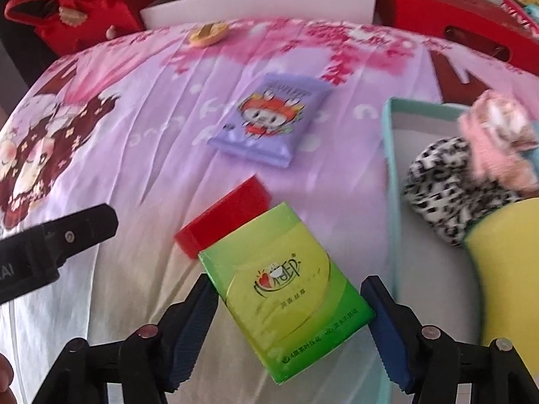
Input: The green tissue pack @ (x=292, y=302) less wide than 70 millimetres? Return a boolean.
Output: true
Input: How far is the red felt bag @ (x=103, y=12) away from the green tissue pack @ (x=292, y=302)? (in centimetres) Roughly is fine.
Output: The distance is about 58 centimetres.
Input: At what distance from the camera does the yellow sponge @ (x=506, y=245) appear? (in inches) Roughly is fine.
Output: Maybe 4 inches.
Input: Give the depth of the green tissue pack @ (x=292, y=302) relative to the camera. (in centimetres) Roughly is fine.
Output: It's roughly 10 centimetres from the lens.
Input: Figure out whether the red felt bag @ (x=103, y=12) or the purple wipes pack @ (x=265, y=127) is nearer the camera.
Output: Looks like the purple wipes pack.
